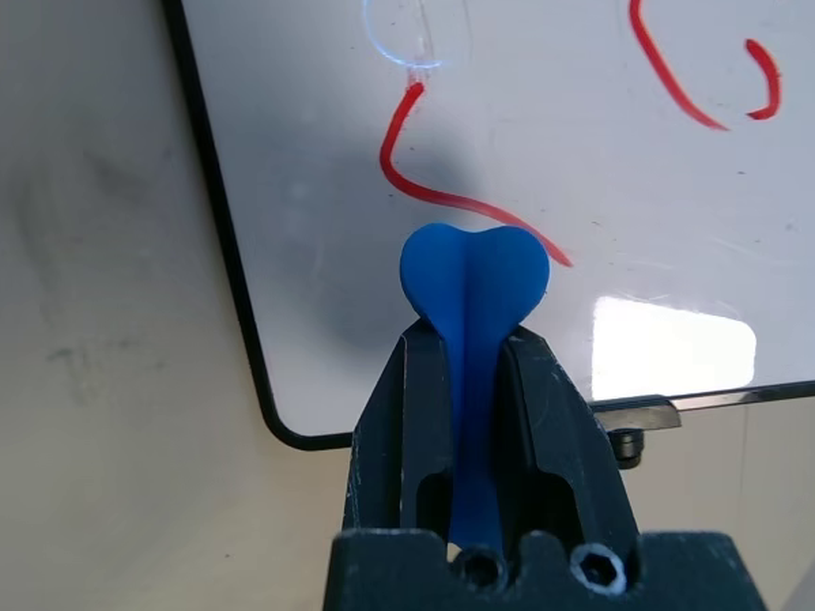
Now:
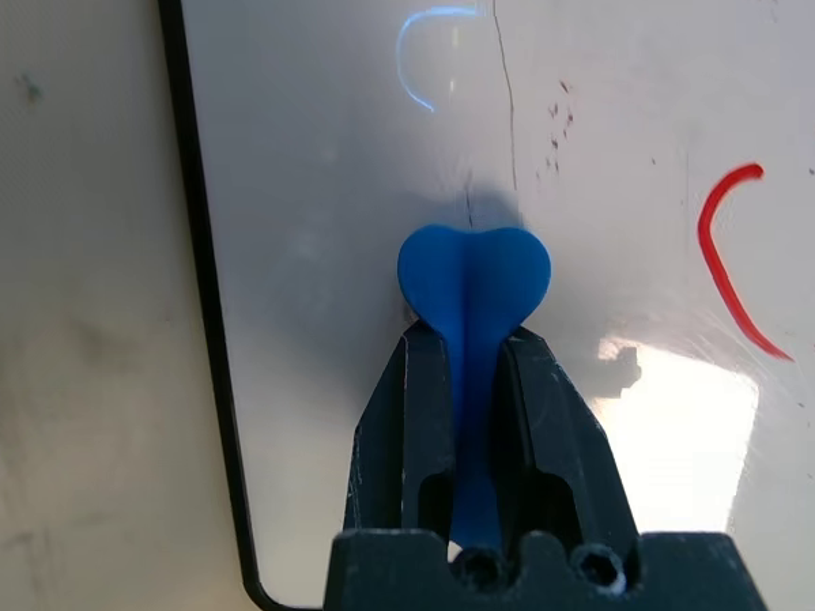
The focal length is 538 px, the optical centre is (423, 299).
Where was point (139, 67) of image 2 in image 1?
out of view
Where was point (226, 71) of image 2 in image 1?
out of view
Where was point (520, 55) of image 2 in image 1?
out of view
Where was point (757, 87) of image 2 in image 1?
out of view
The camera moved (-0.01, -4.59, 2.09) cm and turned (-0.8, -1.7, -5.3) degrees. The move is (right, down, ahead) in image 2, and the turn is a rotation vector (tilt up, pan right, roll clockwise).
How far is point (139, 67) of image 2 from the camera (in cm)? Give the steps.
Same point in image 1: out of view, so can't triangulate
Estimated depth ≈ 11.2 cm
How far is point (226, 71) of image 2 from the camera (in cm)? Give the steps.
Same point in image 1: out of view, so can't triangulate
Estimated depth ≈ 11.7 cm
